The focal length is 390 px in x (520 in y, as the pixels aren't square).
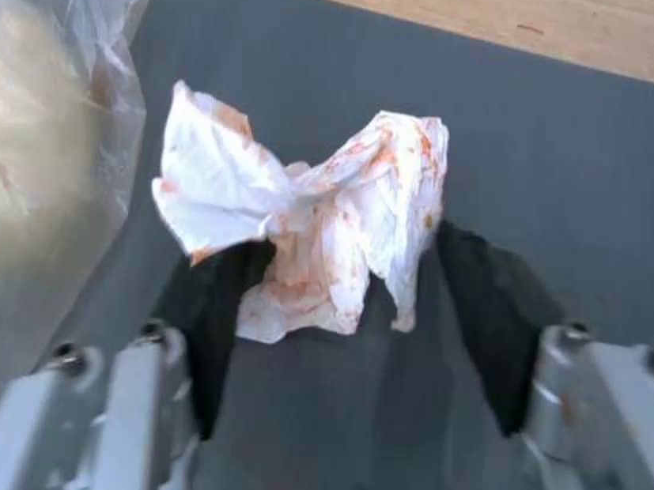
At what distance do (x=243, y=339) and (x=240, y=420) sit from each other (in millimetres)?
17

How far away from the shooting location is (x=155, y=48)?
0.468ft

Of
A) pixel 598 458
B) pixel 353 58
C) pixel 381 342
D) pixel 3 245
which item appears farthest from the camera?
pixel 353 58

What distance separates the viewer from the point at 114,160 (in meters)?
0.120

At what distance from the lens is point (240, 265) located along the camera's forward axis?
10.4cm

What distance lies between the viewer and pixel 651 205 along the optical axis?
154 mm

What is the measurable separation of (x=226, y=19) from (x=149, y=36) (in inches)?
1.16

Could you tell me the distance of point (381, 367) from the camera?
11.8 centimetres

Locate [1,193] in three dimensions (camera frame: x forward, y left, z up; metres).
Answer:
(0.088, 0.076, 0.009)

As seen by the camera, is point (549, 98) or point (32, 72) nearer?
point (32, 72)

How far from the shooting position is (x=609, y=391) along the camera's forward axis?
0.065 metres

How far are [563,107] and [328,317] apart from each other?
125mm

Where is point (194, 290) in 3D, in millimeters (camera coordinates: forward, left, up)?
(88, 31, -8)

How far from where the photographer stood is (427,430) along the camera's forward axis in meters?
0.115

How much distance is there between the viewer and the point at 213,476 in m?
0.103

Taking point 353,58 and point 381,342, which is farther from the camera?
point 353,58

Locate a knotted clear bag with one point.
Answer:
(9, 121)

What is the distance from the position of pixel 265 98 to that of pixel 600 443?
0.403ft
